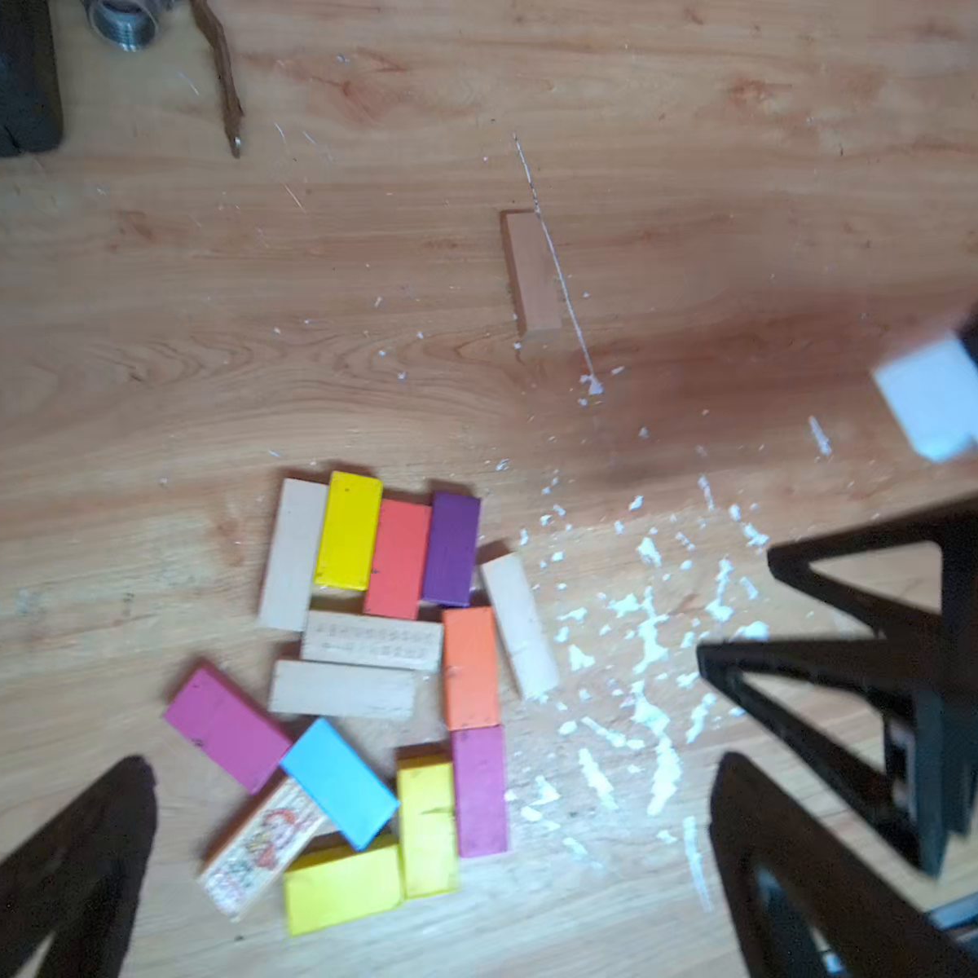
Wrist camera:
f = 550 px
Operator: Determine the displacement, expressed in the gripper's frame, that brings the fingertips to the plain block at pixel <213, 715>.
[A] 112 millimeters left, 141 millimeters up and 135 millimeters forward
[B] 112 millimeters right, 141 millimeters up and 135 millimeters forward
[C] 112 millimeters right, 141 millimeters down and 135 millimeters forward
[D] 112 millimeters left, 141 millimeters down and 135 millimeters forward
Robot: D
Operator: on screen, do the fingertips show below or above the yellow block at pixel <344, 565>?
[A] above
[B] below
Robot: B
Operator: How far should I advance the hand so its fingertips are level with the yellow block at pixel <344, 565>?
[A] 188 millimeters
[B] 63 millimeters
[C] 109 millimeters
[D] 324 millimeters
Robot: A
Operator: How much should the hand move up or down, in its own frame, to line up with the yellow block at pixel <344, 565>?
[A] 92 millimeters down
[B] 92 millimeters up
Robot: A
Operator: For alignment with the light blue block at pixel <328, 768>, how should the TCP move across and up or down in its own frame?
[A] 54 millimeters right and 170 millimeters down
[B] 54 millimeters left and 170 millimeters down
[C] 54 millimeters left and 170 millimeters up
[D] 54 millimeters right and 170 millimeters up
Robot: B
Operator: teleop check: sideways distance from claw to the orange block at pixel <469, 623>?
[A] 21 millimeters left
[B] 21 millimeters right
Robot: B
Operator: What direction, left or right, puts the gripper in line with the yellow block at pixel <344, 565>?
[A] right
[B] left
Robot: B
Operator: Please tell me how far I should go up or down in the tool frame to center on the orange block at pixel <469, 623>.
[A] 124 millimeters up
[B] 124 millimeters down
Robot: B
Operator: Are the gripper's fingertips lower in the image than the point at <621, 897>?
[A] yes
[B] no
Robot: B
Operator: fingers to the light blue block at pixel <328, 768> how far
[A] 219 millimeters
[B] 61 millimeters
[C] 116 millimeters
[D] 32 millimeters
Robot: A
